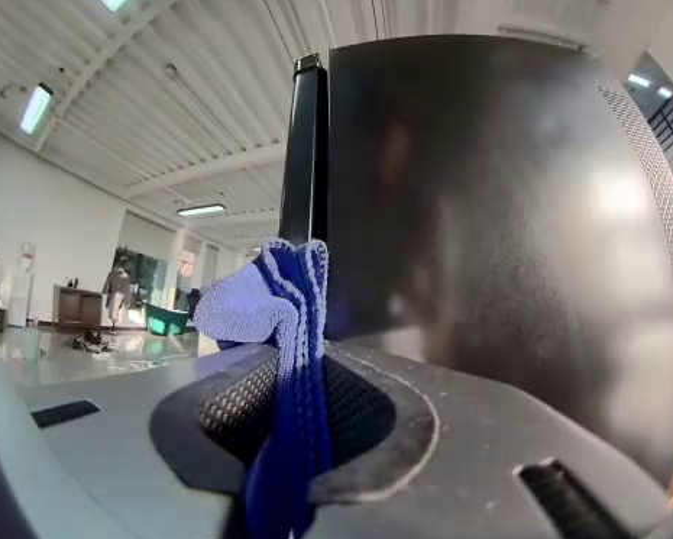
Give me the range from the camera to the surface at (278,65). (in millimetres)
1381
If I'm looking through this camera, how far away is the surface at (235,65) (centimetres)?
129.7
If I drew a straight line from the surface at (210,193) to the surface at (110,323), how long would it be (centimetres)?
366.3
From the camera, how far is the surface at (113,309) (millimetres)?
3256
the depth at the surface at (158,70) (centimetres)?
109.7
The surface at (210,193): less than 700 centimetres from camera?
yep
